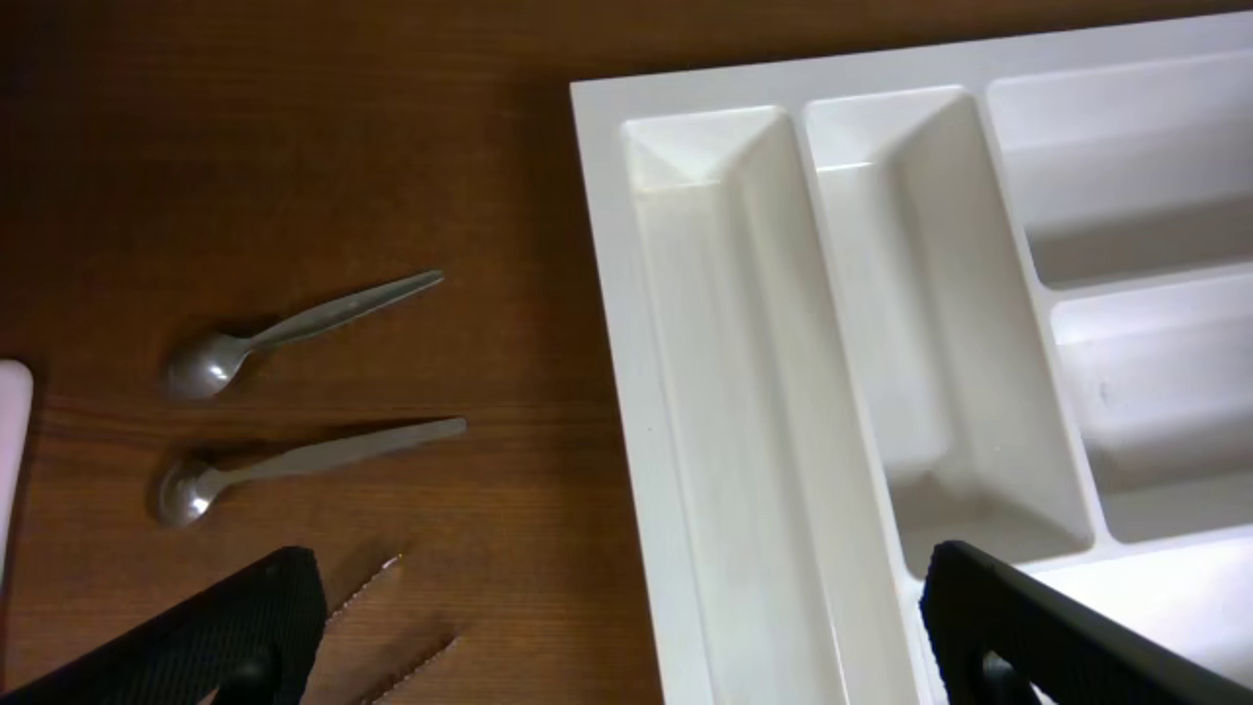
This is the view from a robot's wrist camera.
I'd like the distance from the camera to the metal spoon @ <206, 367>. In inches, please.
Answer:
About 10.7 inches.
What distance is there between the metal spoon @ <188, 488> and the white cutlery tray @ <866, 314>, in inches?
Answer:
About 12.2 inches.
